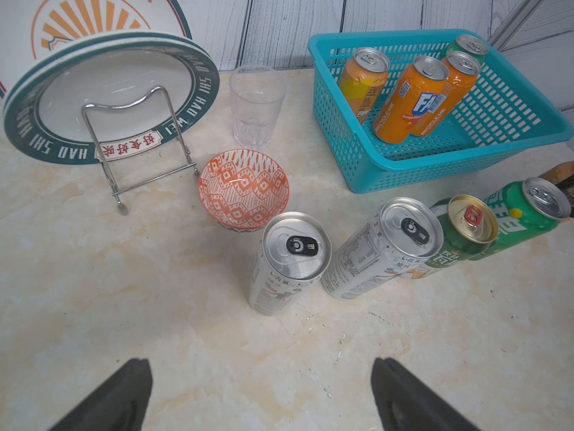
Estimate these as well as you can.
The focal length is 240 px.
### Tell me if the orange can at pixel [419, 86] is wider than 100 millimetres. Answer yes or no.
no

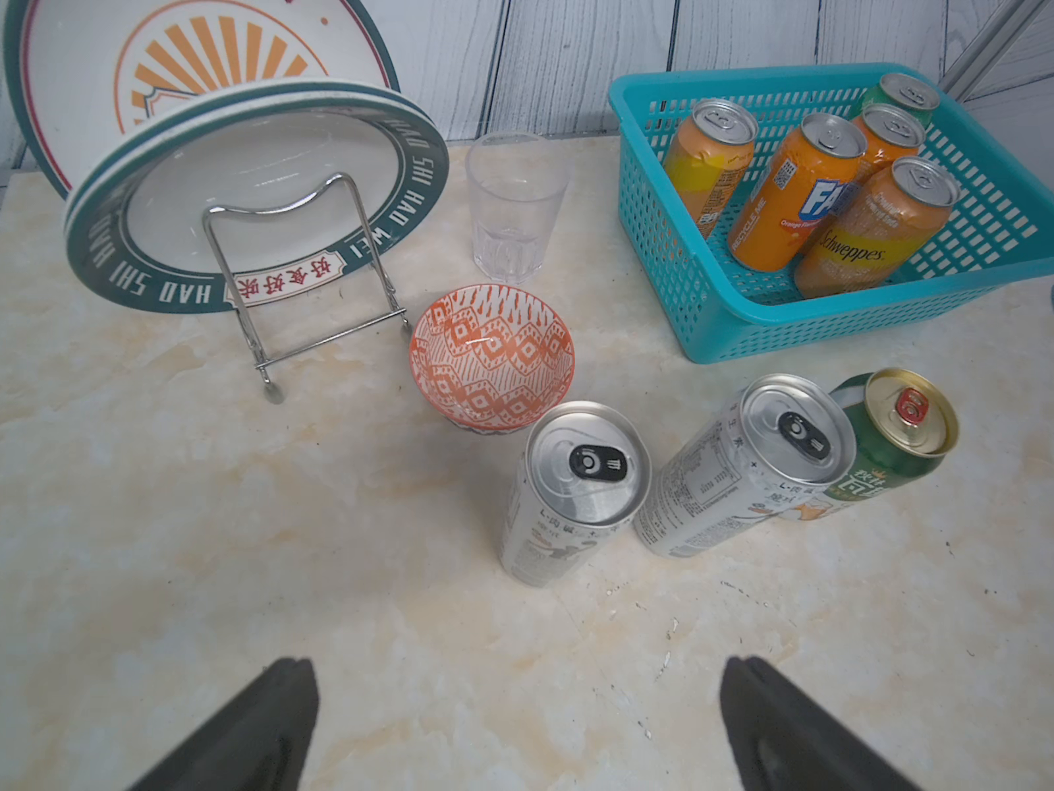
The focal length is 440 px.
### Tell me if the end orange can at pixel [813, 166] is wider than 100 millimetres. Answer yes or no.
no

